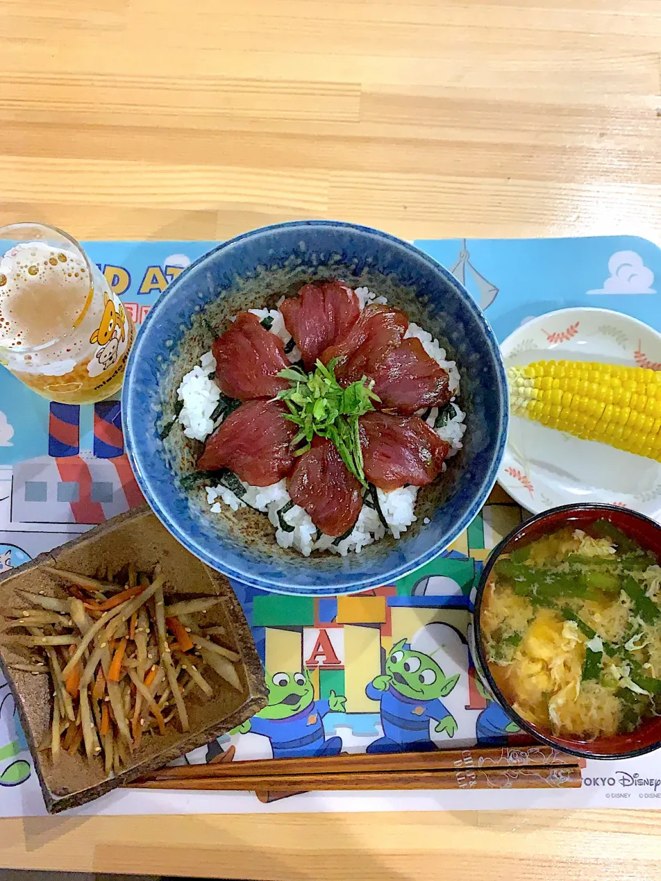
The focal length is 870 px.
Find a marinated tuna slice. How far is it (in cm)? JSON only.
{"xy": [326, 488], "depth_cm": 38.9}
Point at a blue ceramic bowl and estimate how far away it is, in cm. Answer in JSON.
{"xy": [260, 286], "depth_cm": 40.3}
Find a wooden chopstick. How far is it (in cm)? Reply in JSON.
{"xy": [384, 780], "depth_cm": 44.0}
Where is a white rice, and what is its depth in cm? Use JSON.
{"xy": [277, 493], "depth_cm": 40.3}
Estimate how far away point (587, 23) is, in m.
0.504
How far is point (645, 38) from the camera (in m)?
0.502
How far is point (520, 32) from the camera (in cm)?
50.2
